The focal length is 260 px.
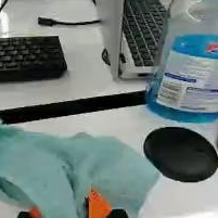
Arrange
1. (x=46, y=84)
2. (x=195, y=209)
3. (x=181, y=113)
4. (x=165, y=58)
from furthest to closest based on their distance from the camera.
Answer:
(x=46, y=84), (x=181, y=113), (x=165, y=58), (x=195, y=209)

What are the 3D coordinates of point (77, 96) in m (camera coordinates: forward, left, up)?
(0.400, 0.049, 0.019)

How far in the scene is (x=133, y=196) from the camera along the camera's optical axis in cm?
18.5

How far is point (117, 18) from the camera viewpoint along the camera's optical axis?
14.88 inches

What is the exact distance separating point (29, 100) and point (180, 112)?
0.21 m

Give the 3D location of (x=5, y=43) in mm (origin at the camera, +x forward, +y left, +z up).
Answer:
(446, 176, 110)

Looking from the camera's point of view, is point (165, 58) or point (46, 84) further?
point (46, 84)

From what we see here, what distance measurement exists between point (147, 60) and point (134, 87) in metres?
0.05

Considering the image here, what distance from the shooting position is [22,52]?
42.9 centimetres

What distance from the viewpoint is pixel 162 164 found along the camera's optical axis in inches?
12.63

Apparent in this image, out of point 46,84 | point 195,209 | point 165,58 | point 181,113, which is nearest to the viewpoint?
point 195,209

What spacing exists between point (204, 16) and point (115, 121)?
0.15m

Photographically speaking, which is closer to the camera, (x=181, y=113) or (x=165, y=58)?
(x=165, y=58)

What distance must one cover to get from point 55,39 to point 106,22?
0.302 feet

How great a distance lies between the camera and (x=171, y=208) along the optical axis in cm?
27.9

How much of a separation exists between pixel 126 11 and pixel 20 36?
22.2 cm

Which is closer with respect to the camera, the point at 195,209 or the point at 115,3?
the point at 195,209

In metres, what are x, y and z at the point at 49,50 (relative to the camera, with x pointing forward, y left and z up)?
(0.442, 0.100, 0.095)

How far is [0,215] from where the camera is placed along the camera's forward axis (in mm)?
246

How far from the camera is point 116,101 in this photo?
413 millimetres

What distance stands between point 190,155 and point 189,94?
0.249 ft

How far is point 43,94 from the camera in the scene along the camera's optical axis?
39.4 cm

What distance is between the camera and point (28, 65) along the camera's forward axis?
404 mm
